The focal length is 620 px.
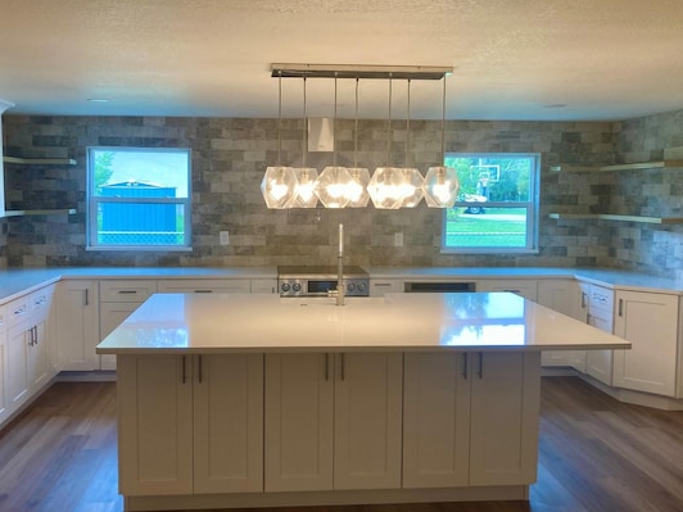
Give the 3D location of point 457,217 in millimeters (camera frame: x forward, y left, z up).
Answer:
(5795, -1074, 357)

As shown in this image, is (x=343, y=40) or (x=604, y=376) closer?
(x=343, y=40)

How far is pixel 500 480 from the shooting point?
10.1ft

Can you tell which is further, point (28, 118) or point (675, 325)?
point (28, 118)

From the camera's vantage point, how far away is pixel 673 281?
15.8 feet

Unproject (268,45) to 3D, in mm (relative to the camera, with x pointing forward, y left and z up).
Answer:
(2746, 323, 935)

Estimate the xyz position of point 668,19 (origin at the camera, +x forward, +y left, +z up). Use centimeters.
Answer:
(239, -123, 89)

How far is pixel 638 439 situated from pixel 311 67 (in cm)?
302

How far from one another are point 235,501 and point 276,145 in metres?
3.29

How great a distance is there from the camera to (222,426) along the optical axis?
2.93 metres

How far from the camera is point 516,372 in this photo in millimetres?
3076

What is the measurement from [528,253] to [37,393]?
14.1 feet

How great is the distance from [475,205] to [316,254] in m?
1.55

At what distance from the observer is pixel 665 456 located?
3.70 meters

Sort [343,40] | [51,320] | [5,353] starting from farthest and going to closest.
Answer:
[51,320], [5,353], [343,40]

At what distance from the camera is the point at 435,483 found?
10.0 ft

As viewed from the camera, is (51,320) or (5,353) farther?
(51,320)

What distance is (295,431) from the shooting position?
2.98m

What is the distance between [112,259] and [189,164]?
1.09m

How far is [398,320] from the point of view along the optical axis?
3222mm

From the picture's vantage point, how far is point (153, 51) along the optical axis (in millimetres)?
2877

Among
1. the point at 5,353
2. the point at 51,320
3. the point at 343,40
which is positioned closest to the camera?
the point at 343,40

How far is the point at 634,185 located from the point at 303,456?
403 cm
